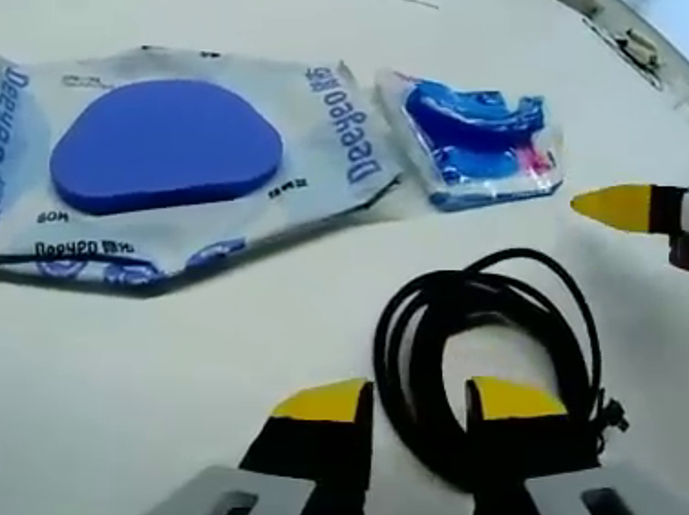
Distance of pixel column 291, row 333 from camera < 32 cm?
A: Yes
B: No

A

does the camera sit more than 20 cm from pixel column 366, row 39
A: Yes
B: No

A

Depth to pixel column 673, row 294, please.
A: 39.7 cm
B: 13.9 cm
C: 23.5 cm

C

